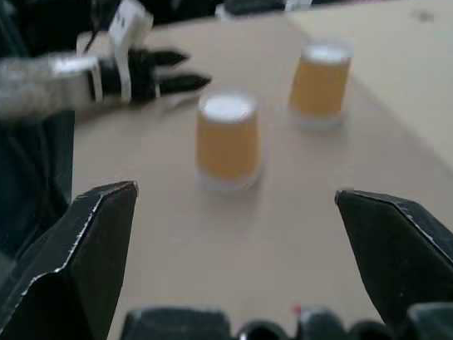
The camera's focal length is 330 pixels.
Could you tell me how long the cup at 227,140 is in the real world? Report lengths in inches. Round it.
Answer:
Roughly 4 inches.
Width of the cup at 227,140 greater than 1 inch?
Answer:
Yes.
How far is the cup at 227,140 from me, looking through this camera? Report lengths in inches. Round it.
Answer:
Roughly 12 inches.
